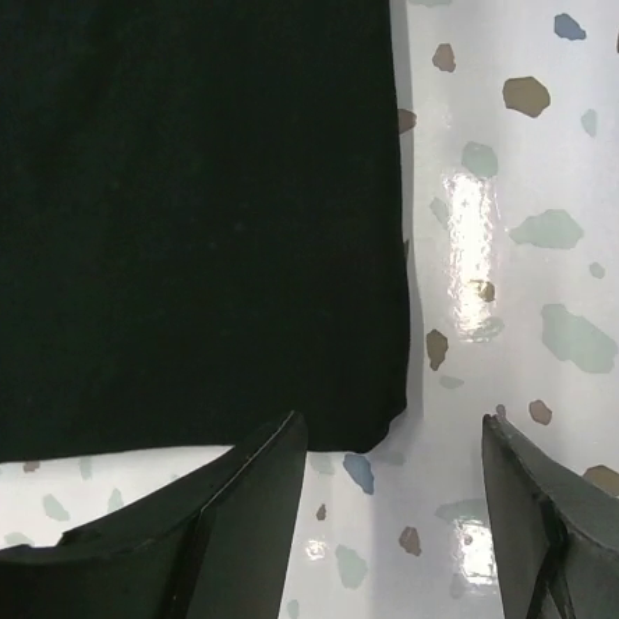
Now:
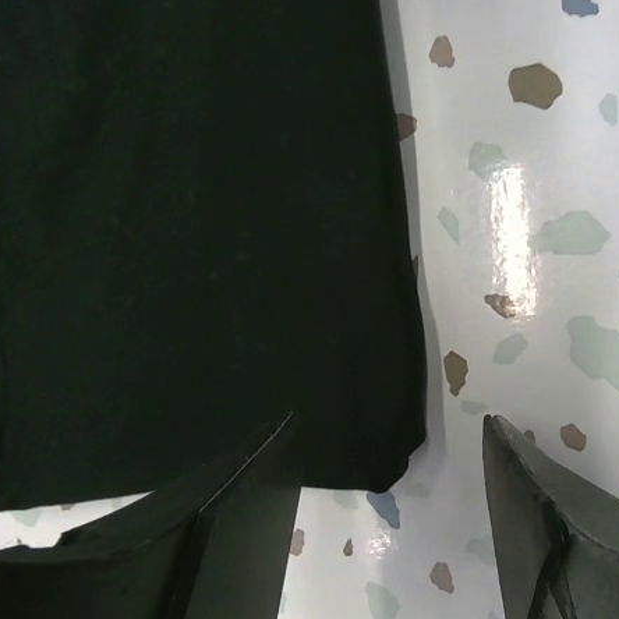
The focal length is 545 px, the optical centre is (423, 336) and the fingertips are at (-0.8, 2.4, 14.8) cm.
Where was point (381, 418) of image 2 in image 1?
[364, 388]
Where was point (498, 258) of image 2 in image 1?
[483, 247]
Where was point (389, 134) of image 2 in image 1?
[391, 126]
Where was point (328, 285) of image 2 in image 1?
[323, 261]
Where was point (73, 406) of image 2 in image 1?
[52, 364]
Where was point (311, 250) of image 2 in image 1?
[309, 227]
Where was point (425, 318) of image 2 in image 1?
[412, 298]
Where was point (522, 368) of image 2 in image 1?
[497, 348]
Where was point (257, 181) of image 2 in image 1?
[261, 158]
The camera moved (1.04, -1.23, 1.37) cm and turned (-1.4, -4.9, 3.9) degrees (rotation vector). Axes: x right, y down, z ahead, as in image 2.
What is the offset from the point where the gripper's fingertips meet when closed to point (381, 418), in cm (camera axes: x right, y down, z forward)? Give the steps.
In image 1: (364, 388)
Lens distortion: small
Corrected for the turn = (364, 388) rotated by (1.4, 4.9, -3.9) degrees = (414, 377)
Disparity in y = 377 - 418 = -41 px
Pixels from centre = 377 - 336 = 41 px
Depth = (focal length * move down - pixels from centre * move ahead) / disparity = (545 * (-1.23) - 41 * 1.37) / (-41) = (-670.35 - 56.17) / (-41) = -726.52 / (-41) = 17.7 cm
Right of the camera = (x - centre x) * depth / focal length = (381 - 423) * 17.7 / 545 = -1.4 cm
Down from the camera = (y - centre y) * depth / focal length = (418 - 336) * 17.7 / 545 = 2.7 cm
From the fingertips = (right, down, depth) - fingertips = (-1.4, 2.7, 17.7) - (-0.8, 2.4, 14.8) = (-0.6, 0.3, 2.9) cm
Between the fingers? no
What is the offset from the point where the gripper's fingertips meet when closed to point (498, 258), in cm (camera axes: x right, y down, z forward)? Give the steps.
In image 1: (483, 247)
Lens distortion: small
Corrected for the turn = (483, 247) rotated by (1.4, 4.9, -3.9) degrees = (524, 226)
Disparity in y = 226 - 258 = -32 px
Pixels from centre = 226 - 336 = -110 px
Depth = (focal length * move down - pixels from centre * move ahead) / disparity = (545 * (-1.23) - (-110) * 1.37) / (-32) = (-670.35 - (-150.7)) / (-32) = -519.65 / (-32) = 16.2 cm
Right of the camera = (x - centre x) * depth / focal length = (498 - 423) * 16.2 / 545 = 2.2 cm
Down from the camera = (y - centre y) * depth / focal length = (258 - 336) * 16.2 / 545 = -2.3 cm
From the fingertips = (right, down, depth) - fingertips = (2.2, -2.3, 16.2) - (-0.8, 2.4, 14.8) = (3.0, -4.7, 1.4) cm
Between the fingers? no
